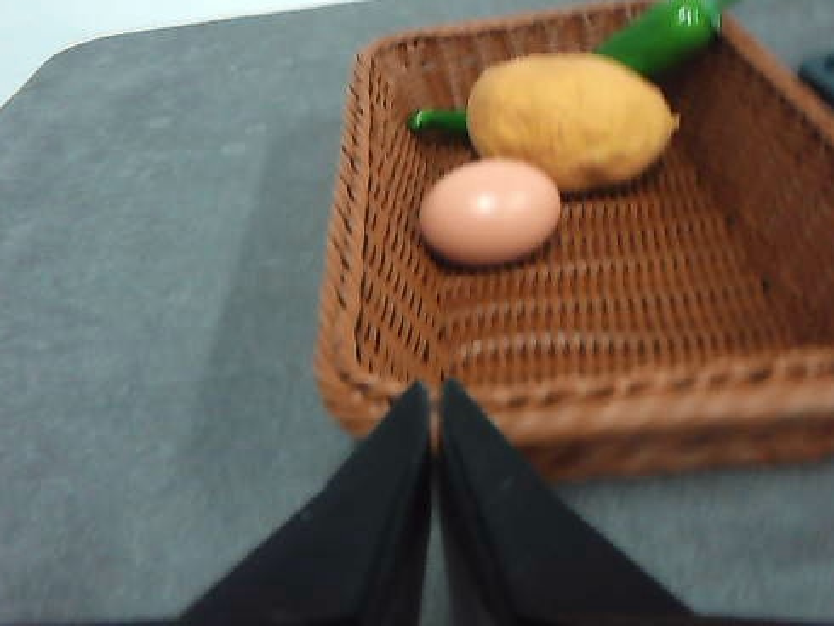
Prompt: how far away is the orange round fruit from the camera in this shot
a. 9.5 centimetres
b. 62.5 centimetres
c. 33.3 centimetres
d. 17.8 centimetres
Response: c. 33.3 centimetres

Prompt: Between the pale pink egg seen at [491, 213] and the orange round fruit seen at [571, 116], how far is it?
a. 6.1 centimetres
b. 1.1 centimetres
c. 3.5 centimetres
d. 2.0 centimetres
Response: a. 6.1 centimetres

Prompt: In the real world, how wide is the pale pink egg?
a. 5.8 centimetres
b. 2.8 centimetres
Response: a. 5.8 centimetres

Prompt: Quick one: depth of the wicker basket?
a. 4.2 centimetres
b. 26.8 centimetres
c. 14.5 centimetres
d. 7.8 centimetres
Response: b. 26.8 centimetres

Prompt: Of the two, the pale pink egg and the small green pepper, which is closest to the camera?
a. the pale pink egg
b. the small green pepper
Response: a. the pale pink egg

